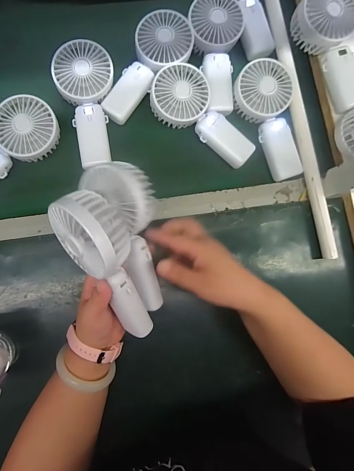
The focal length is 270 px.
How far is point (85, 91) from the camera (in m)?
0.390
